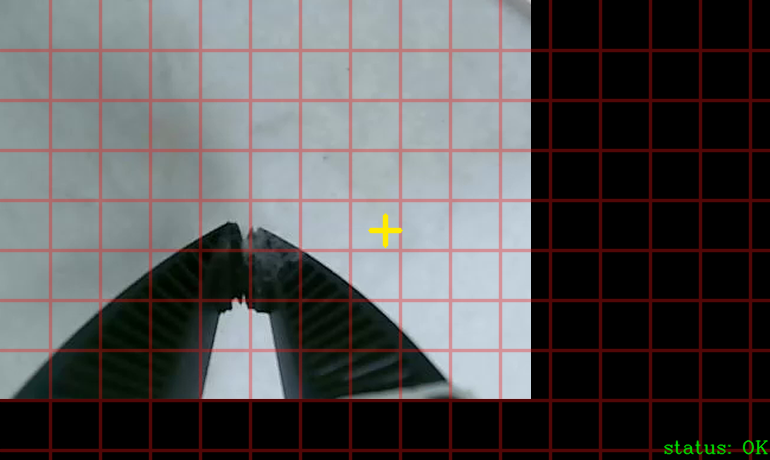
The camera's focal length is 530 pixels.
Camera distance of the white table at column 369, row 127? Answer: Around 5.9 inches
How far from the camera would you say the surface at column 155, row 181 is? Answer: Around 5.5 inches
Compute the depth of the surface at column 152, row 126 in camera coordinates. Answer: Around 5.4 inches
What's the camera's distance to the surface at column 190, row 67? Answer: Around 5.5 inches
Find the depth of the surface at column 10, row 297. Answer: Around 5.2 inches
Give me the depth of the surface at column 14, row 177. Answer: Around 5.2 inches
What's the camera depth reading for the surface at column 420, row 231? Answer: Around 6.1 inches
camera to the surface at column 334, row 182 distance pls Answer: Around 5.9 inches
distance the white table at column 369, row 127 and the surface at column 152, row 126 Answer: Around 2.4 inches
